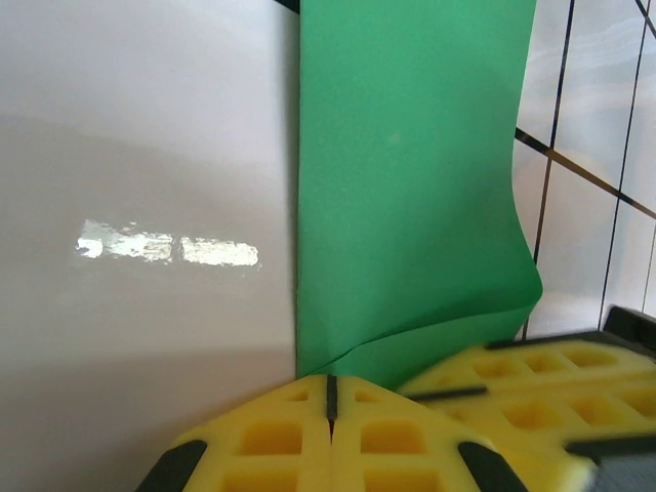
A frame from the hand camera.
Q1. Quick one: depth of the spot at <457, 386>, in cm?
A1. Approximately 9.7 cm

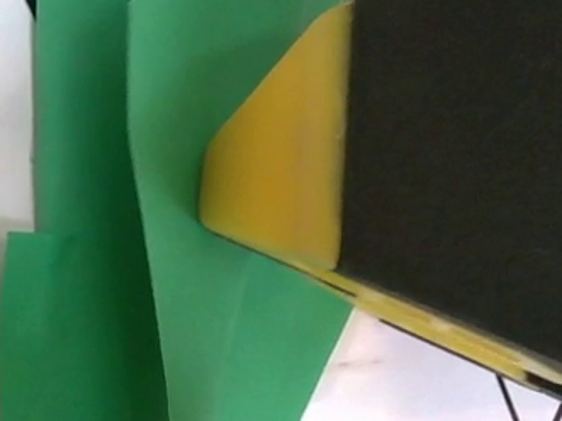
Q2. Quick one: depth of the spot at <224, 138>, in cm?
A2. Approximately 11.3 cm

